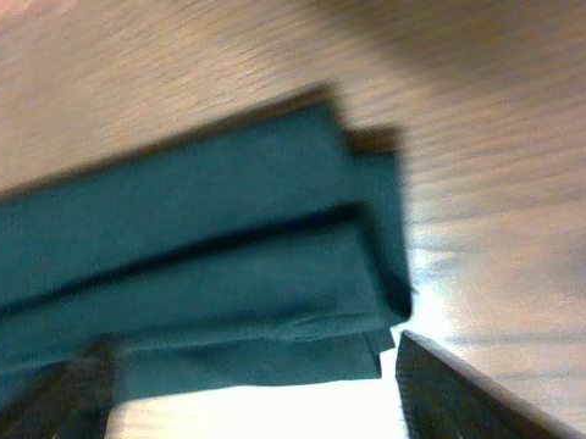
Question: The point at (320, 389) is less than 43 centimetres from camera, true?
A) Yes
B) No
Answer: A)

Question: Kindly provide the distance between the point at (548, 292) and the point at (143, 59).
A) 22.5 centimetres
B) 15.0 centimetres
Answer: A)

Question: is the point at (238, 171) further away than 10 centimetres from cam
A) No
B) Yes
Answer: B)

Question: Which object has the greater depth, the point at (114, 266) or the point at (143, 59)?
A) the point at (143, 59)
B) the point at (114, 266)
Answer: B)

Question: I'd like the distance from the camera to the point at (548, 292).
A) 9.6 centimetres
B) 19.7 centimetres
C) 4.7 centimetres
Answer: B)

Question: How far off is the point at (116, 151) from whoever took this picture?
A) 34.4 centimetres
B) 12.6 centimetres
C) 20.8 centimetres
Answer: C)

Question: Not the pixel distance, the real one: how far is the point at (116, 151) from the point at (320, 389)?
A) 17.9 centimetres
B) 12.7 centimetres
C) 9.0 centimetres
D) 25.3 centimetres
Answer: A)

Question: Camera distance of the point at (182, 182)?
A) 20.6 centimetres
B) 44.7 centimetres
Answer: A)

